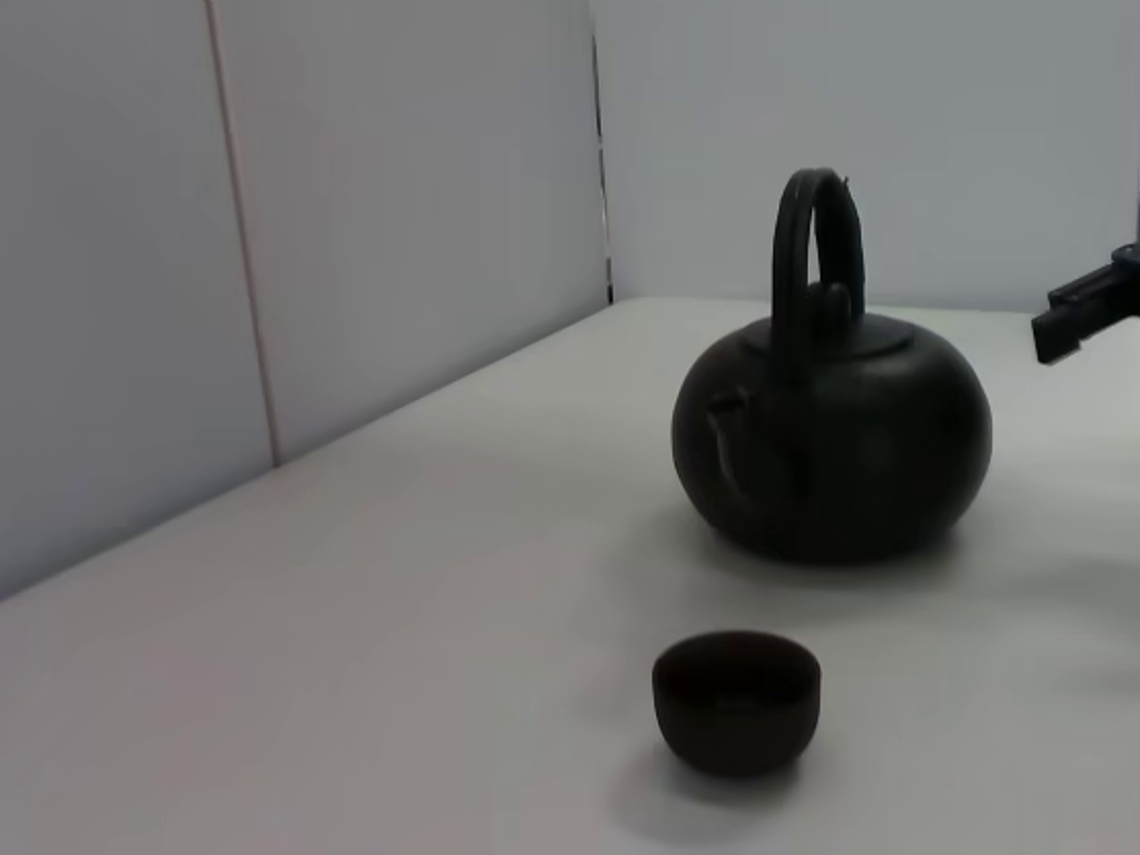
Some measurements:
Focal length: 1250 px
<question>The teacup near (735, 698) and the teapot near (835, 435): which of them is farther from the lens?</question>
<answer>The teapot</answer>
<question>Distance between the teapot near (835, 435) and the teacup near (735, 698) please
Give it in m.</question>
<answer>0.119 m</answer>
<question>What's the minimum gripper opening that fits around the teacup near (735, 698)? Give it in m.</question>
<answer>0.048 m</answer>
